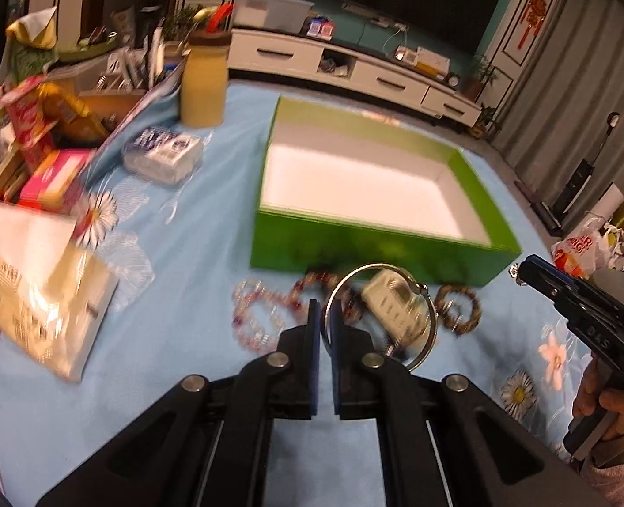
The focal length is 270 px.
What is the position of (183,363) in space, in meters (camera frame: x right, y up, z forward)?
(-0.091, -0.078, 0.165)

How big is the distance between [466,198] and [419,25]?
6.625 ft

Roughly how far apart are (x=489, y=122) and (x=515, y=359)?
277.5 cm

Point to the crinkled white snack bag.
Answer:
(44, 297)

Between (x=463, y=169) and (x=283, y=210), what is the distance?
301mm

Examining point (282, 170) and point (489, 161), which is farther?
point (489, 161)

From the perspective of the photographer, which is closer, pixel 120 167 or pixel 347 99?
pixel 120 167

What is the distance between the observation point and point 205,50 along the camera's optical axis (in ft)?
0.812

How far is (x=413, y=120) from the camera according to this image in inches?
72.08

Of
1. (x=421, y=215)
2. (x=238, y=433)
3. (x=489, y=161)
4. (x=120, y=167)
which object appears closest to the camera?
(x=238, y=433)

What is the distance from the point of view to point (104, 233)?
199 mm

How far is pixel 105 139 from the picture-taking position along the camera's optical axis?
0.270m

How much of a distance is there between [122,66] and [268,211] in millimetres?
354

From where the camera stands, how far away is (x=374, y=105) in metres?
1.761

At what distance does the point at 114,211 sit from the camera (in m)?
0.216

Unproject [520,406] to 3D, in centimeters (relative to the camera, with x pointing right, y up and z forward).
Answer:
(22.2, -17.3, 19.4)

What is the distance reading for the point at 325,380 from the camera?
183 millimetres

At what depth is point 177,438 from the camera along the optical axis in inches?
1.75
